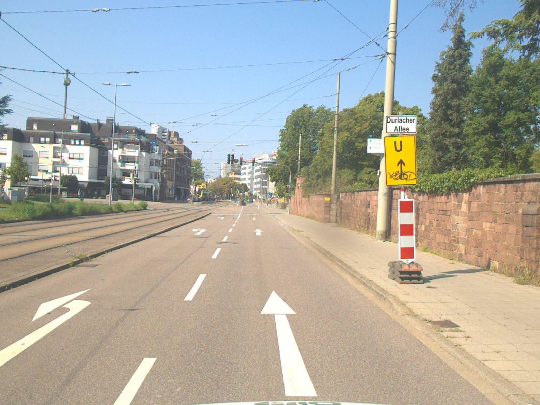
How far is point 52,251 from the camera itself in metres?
14.7

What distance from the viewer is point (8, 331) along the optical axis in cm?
615

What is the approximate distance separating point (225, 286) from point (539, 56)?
606 cm

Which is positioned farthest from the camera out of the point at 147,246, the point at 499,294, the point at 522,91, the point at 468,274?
the point at 522,91

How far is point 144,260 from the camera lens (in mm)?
13549

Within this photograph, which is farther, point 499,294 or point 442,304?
point 499,294

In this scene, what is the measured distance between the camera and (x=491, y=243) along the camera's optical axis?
1211cm

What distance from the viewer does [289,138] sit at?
73047mm

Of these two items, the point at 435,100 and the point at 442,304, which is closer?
the point at 442,304

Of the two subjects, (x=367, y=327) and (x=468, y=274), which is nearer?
(x=367, y=327)

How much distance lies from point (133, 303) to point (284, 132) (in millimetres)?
69992

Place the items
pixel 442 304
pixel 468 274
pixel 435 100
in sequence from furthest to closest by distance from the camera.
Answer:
pixel 435 100, pixel 468 274, pixel 442 304

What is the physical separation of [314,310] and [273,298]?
1.00 meters

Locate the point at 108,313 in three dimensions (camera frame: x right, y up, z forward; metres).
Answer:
(-2.13, -1.39, 7.20)

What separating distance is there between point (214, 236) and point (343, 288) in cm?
1435

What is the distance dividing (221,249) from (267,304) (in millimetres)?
8820

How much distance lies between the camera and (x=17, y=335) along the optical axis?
237 inches

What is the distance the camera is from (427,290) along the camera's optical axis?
8872 millimetres

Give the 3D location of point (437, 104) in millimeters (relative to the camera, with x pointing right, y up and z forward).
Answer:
(9614, 5391, 31260)

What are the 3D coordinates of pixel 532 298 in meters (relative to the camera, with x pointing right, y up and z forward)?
(4.00, -1.39, 8.34)

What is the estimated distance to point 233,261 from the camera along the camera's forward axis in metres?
13.7

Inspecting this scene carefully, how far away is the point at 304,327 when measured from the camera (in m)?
6.51

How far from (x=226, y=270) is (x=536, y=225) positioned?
615cm
